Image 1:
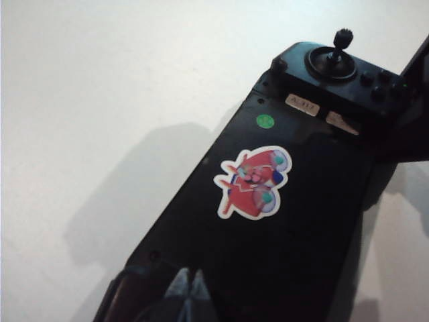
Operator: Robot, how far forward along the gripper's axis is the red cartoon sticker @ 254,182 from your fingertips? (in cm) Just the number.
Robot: 6.0
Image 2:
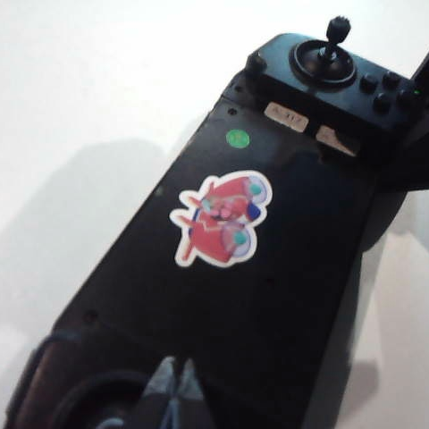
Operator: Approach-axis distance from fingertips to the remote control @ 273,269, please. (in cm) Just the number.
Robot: 5.1
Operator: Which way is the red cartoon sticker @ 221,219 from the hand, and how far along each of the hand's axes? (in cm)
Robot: right: 1.0 / up: 0.6 / forward: 6.6
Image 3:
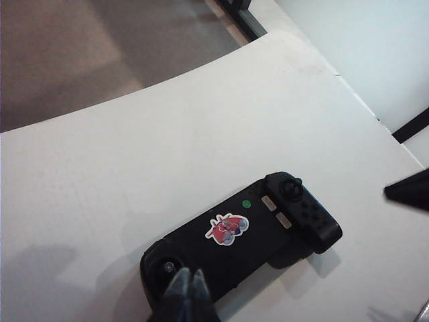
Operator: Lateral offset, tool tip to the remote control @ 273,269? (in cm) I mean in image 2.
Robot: right: 2.8
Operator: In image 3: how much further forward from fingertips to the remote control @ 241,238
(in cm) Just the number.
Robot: 18.0
